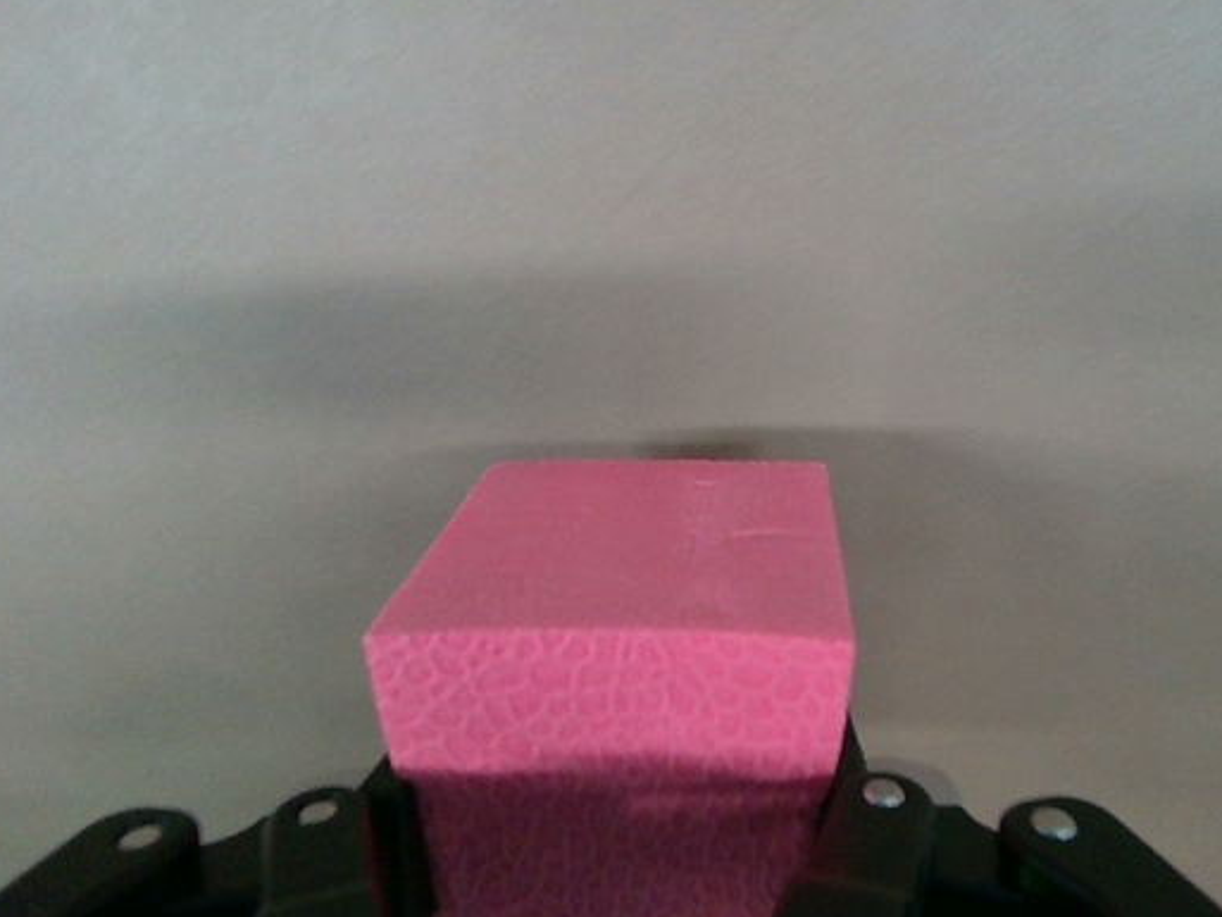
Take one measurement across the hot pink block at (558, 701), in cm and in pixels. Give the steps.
True span ≈ 5.8 cm
Edge pixels: (377, 701), (846, 701)
Span in pixels = 846 − 377 = 469 px
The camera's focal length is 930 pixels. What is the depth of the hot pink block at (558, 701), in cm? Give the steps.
Distance from the camera = focal length × true span ÷ span in pixels = 930 × 5.8 ÷ 469 = 11.5 cm
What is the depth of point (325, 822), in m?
0.110
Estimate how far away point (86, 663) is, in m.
0.248
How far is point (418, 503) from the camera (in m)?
0.222
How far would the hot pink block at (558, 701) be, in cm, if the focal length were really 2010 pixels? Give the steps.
Distance from the camera = focal length × true span ÷ span in pixels = 2010 × 5.8 ÷ 469 = 24.9 cm
